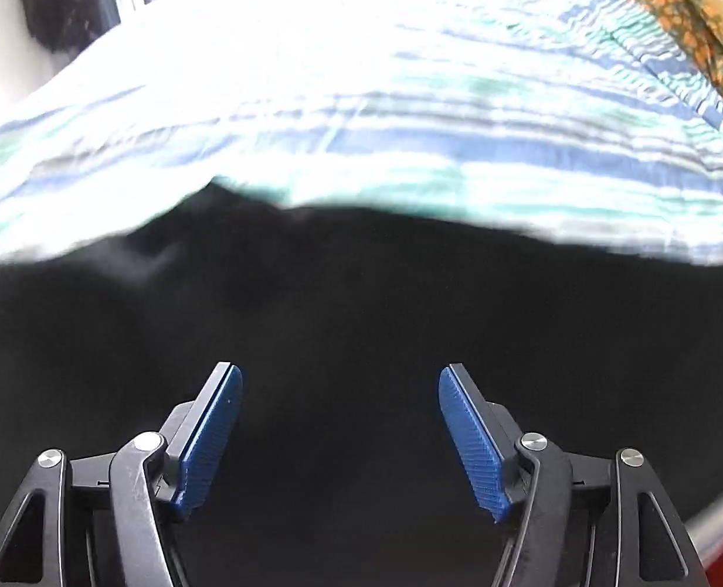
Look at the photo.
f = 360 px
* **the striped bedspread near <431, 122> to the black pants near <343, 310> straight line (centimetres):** 22.7
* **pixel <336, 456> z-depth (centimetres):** 13.9
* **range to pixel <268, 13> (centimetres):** 59.6
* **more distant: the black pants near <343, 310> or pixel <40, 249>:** pixel <40, 249>
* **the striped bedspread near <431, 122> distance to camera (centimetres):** 30.8
